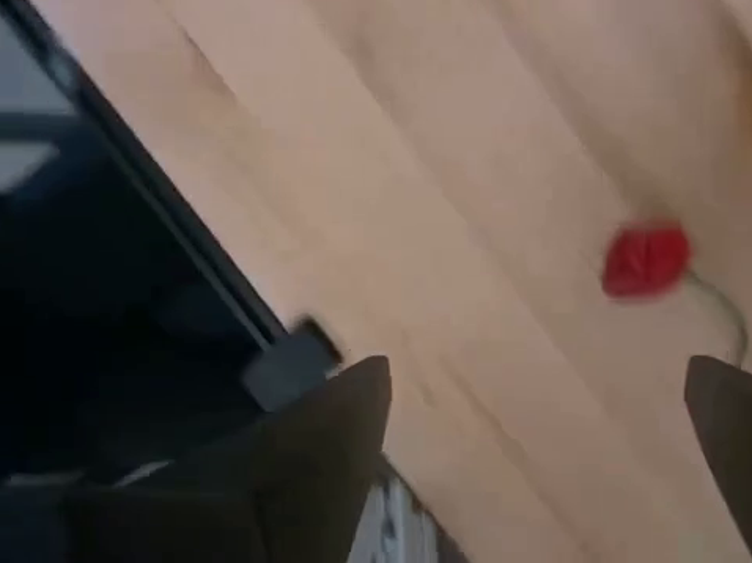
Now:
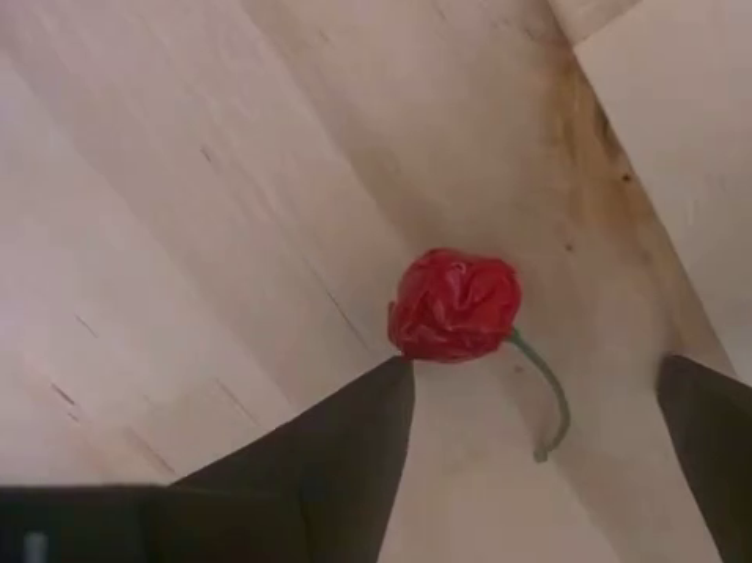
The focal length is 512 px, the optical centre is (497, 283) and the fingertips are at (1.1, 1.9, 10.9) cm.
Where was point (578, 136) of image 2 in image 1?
out of view
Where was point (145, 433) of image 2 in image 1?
[454, 360]
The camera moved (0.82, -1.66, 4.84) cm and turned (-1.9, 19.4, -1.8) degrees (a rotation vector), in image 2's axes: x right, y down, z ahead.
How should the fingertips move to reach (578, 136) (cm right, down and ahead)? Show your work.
In image 1: out of view, so can't triangulate
Depth ≈ 9.0 cm
Right of the camera = (x − centre x) × depth / focal length = (578 − 497) × 9.0 / 512 = 1.4 cm
Down from the camera = (y − centre y) × depth / focal length = (136 − 283) × 9.0 / 512 = -2.6 cm
From the fingertips = (right, down, depth) − fingertips = (1.4, -2.6, 9.0) − (1.1, 1.9, 10.9) = (0.3, -4.5, -1.9) cm
Between the fingers? no
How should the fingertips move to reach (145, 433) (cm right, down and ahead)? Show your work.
In image 1: (454, 360)
Lens distortion: small
Without the rotation = (454, 360) rotated by (1.9, -19.4, 1.8) degrees = (265, 344)
Shift in x = 265 − 145 = 120 px
Pixels from centre = 265 − 497 = -232 px
Depth = (focal length × move right − pixels from centre × move ahead) / shift = (512 × 0.82 − (-232) × 4.84) / 120 = (419.84 − (-1122.88)) / 120 = 1542.72 / 120 = 12.9 cm
Right of the camera = (x − centre x) × depth / focal length = (145 − 497) × 12.9 / 512 = -8.9 cm
Down from the camera = (y − centre y) × depth / focal length = (433 − 283) × 12.9 / 512 = 3.8 cm
From the fingertips = (right, down, depth) − fingertips = (-8.9, 3.8, 12.9) − (1.1, 1.9, 10.9) = (-10.0, 1.9, 2.0) cm
Between the fingers? no
